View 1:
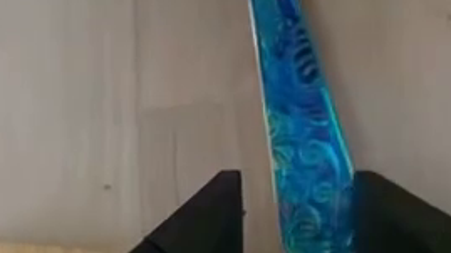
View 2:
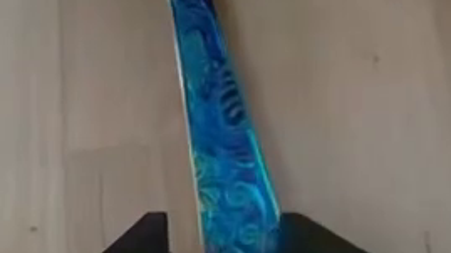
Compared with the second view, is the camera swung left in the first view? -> yes
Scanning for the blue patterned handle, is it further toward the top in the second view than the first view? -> no
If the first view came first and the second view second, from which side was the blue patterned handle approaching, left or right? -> right
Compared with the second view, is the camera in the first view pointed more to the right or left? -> left
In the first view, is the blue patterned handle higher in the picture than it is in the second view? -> yes
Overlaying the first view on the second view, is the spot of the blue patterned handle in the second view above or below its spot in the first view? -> below
